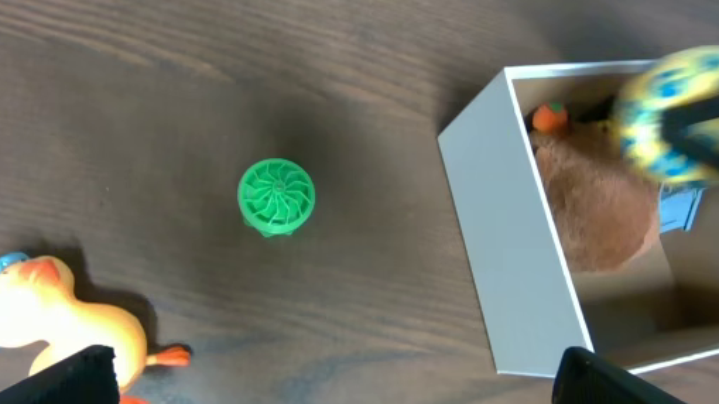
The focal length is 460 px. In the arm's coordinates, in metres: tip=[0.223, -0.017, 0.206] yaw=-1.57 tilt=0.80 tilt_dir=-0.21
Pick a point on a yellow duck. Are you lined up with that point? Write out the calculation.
Yellow duck: pixel (20, 308)
Going straight down, the gripper lands at: (256, 362)
Offset right in the image ≈ -0.129 m
Offset up in the image ≈ 0.025 m
Image right, in the arm's axes = (cos(yaw), sin(yaw)) = (cos(-1.57), sin(-1.57)) = (0.001, -1.000)
Image up, in the arm's axes = (-sin(yaw), cos(yaw)) = (1.000, 0.001)
Move = offset right × image right + offset up × image up = -0.129 × (0.001, -1.000) + 0.025 × (1.000, 0.001) = (0.025, 0.129) m
Target = tip + move = (0.223, -0.017) + (0.025, 0.129) = (0.248, 0.112) m
Distance to move = √(0.025² + 0.129²) = 0.131 m
Lined up (within 0.02 m)? 0.131 ≥ 0.02, so no
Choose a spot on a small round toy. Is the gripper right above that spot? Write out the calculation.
Small round toy: pixel (704, 72)
Going straight down, the gripper lands at: (256, 362)
Offset right in the image ≈ 0.189 m
Offset up in the image ≈ 0.132 m
Image right, in the arm's axes = (cos(yaw), sin(yaw)) = (cos(-1.57), sin(-1.57)) = (0.001, -1.000)
Image up, in the arm's axes = (-sin(yaw), cos(yaw)) = (1.000, 0.001)
Move = offset right × image right + offset up × image up = 0.189 × (0.001, -1.000) + 0.132 × (1.000, 0.001) = (0.132, -0.189) m
Target = tip + move = (0.223, -0.017) + (0.132, -0.189) = (0.355, -0.206) m
Distance to move = √(0.132² + (-0.189)²) = 0.231 m
Lined up (within 0.02 m)? 0.231 ≥ 0.02, so no
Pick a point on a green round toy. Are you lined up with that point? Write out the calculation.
Green round toy: pixel (277, 185)
Going straight down, the gripper lands at: (256, 362)
Offset right in the image ≈ 0.004 m
Offset up in the image ≈ 0.111 m
Image right, in the arm's axes = (cos(yaw), sin(yaw)) = (cos(-1.57), sin(-1.57)) = (0.001, -1.000)
Image up, in the arm's axes = (-sin(yaw), cos(yaw)) = (1.000, 0.001)
Move = offset right × image right + offset up × image up = 0.004 × (0.001, -1.000) + 0.111 × (1.000, 0.001) = (0.111, -0.004) m
Target = tip + move = (0.223, -0.017) + (0.111, -0.004) = (0.334, -0.021) m
Distance to move = √(0.111² + (-0.004)²) = 0.111 m
Lined up (within 0.02 m)? 0.111 ≥ 0.02, so no
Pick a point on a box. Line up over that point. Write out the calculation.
Box: pixel (682, 308)
Going straight down, the gripper lands at: (256, 362)
Offset right in the image ≈ 0.343 m
Offset up in the image ≈ 0.044 m
Image right, in the arm's axes = (cos(yaw), sin(yaw)) = (cos(-1.57), sin(-1.57)) = (0.001, -1.000)
Image up, in the arm's axes = (-sin(yaw), cos(yaw)) = (1.000, 0.001)
Move = offset right × image right + offset up × image up = 0.343 × (0.001, -1.000) + 0.044 × (1.000, 0.001) = (0.044, -0.343) m
Target = tip + move = (0.223, -0.017) + (0.044, -0.343) = (0.267, -0.360) m
Distance to move = √(0.044² + (-0.343)²) = 0.346 m
Lined up before the move (within 0.02 m)? 0.346 ≥ 0.02, so no
